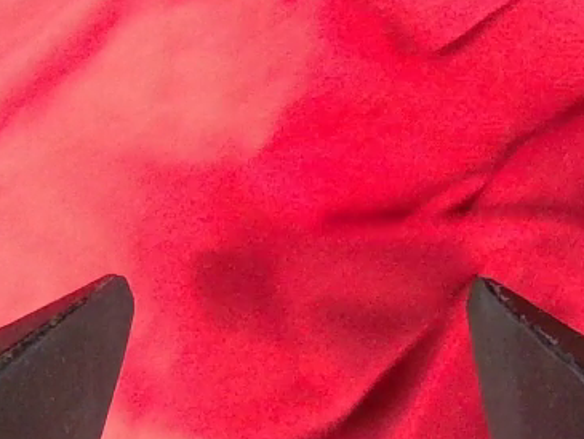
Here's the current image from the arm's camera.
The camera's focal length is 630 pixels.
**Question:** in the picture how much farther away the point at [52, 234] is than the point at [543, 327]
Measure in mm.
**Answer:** approximately 89 millimeters

